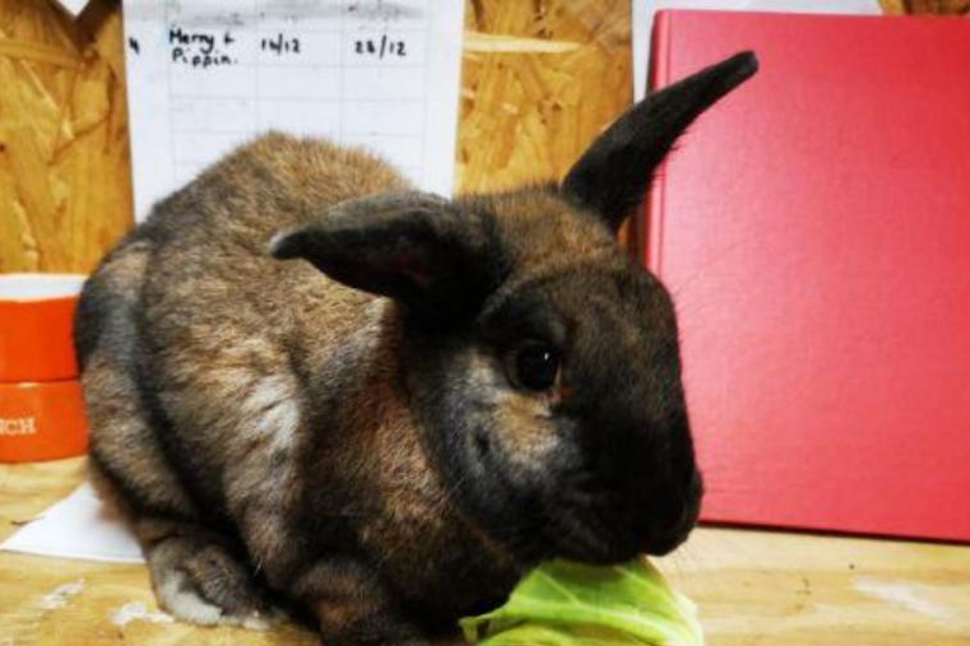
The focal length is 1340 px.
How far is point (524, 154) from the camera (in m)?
0.772
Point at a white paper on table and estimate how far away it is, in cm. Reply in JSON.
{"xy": [78, 531], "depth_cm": 67.1}
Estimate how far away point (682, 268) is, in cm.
70.9
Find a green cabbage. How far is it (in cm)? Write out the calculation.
Position in the image: (592, 627)
Opposite edges: (459, 622), (699, 627)
Apparent size = sqrt((699 - 459)**2 + (627 - 622)**2) = 240 px
Physical size ~ 9.5 cm
Depth = focal length * physical size / apparent size = 1340 * 9.5 / 240 = 53.0 cm
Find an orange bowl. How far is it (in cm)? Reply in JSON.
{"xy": [4, 326], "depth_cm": 73.7}
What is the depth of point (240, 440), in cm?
59.3
